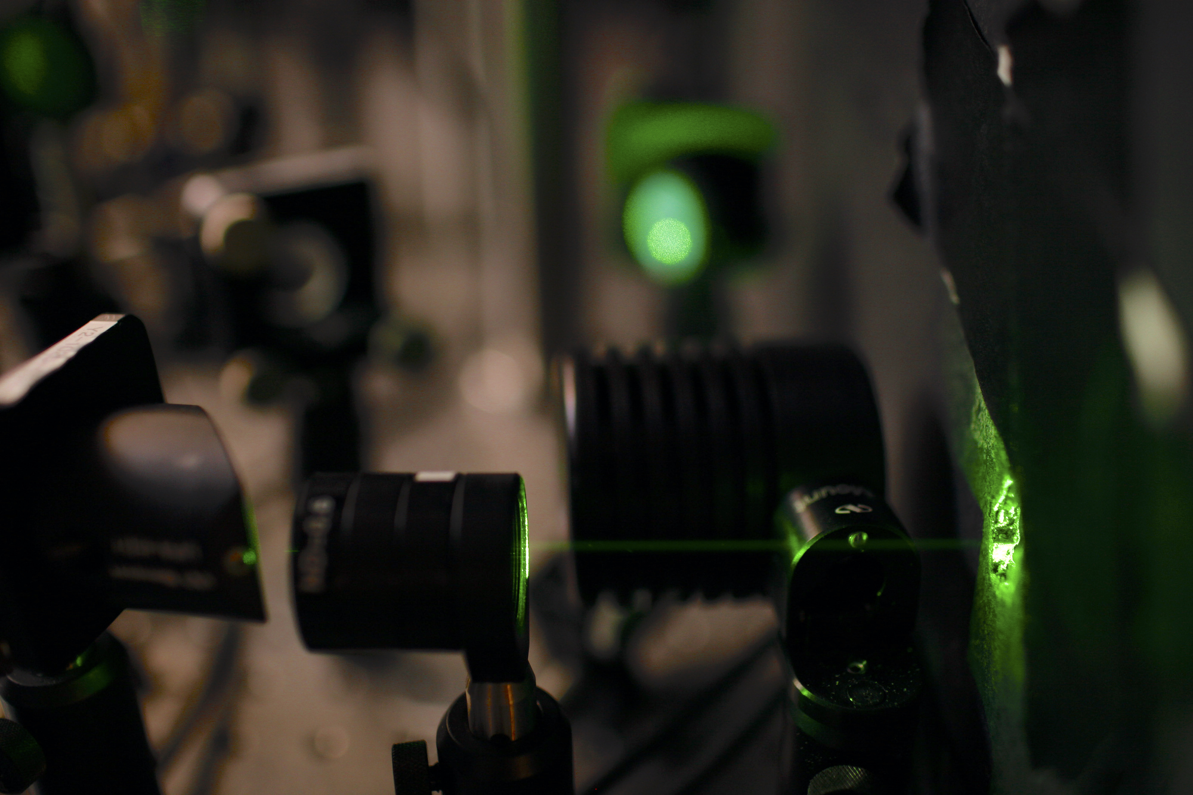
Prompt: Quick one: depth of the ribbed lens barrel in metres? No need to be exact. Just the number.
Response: 0.23

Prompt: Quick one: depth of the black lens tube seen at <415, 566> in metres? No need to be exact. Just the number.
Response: 0.19

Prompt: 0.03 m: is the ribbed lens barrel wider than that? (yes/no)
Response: Yes.

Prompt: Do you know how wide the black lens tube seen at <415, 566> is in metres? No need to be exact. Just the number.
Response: 0.03

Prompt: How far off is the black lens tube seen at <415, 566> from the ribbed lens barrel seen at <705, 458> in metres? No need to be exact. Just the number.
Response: 0.07

